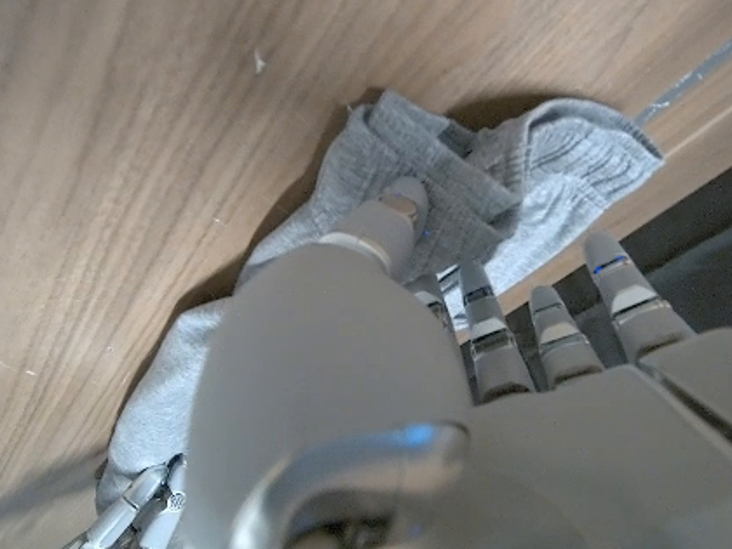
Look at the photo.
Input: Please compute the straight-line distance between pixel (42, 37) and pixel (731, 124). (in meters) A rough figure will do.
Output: about 0.43 meters
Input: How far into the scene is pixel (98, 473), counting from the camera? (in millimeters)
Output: about 395 millimeters
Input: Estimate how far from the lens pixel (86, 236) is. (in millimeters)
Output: about 155 millimeters
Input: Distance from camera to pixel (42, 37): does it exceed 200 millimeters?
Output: no
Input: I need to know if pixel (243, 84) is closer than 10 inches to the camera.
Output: yes
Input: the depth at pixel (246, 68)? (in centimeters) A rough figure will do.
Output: about 13 centimeters
